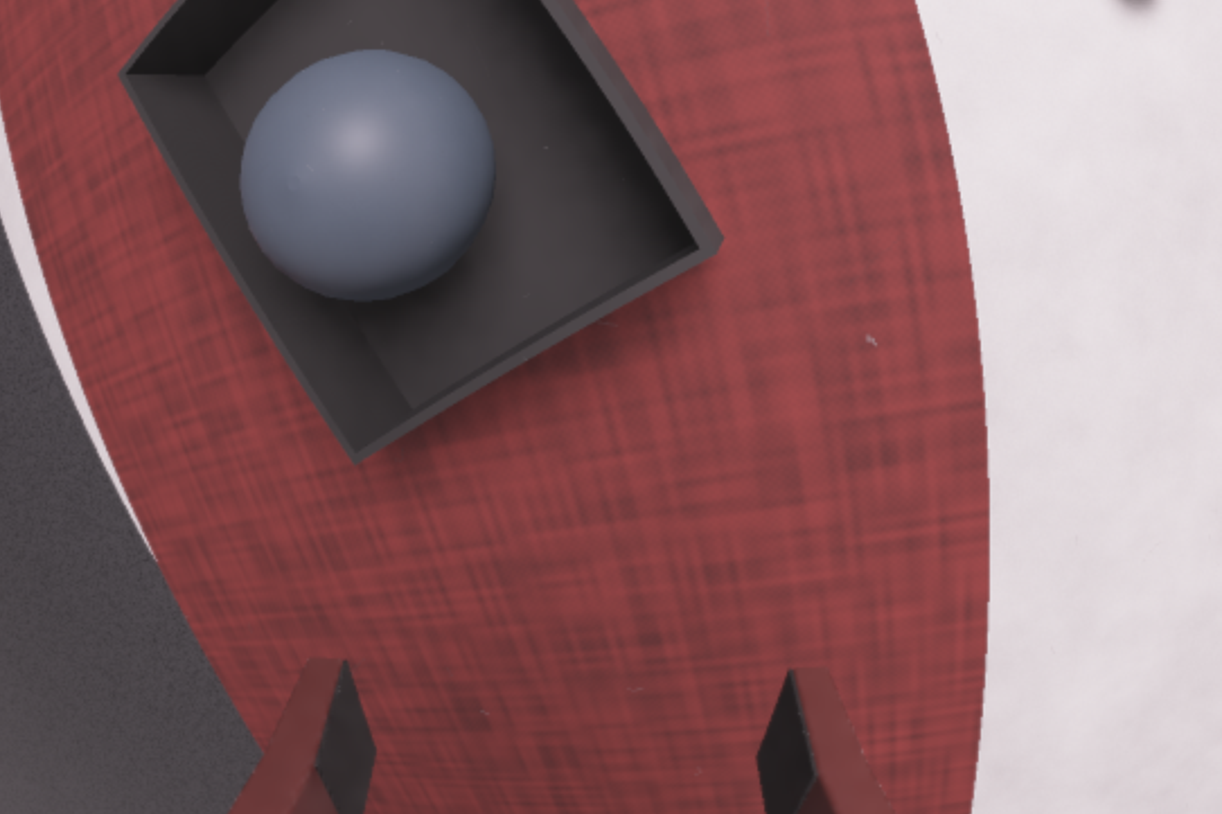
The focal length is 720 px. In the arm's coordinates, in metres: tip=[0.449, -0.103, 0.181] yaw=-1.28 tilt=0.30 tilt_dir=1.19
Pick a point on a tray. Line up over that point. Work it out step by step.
Tray: pixel (546, 147)
Going straight down, the gripper lands at: (675, 414)
Error right in the picture ≈ -0.041 m
Error up in the picture ≈ 0.078 m
Picture right, in the arm's axes = (cos(yaw), sin(yaw)) = (cos(-1.28), sin(-1.28)) = (0.287, -0.958)
Picture up, in the arm's axes = (-sin(yaw), cos(yaw)) = (0.958, 0.287)
Move = error right × picture right + error up × picture up = -0.041 × (0.287, -0.958) + 0.078 × (0.958, 0.287) = (0.063, 0.062) m
New position = tip + move = (0.449, -0.103) + (0.063, 0.062) = (0.512, -0.041) m
Distance to move = √(0.063² + 0.062²) = 0.088 m
Lined up before moving (within 0.02 m)? 0.088 ≥ 0.02, so no
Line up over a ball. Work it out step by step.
Ball: pixel (368, 174)
Going straight down, the gripper lands at: (675, 414)
Error right in the picture ≈ -0.064 m
Error up in the picture ≈ 0.072 m
Picture right, in the arm's axes = (cos(yaw), sin(yaw)) = (cos(-1.28), sin(-1.28)) = (0.287, -0.958)
Picture up, in the arm's axes = (-sin(yaw), cos(yaw)) = (0.958, 0.287)
Move = error right × picture right + error up × picture up = -0.064 × (0.287, -0.958) + 0.072 × (0.958, 0.287) = (0.051, 0.082) m
New position = tip + move = (0.449, -0.103) + (0.051, 0.082) = (0.500, -0.021) m
Distance to move = √(0.051² + 0.082²) = 0.097 m
Lined up before moving (within 0.02 m)? 0.097 ≥ 0.02, so no
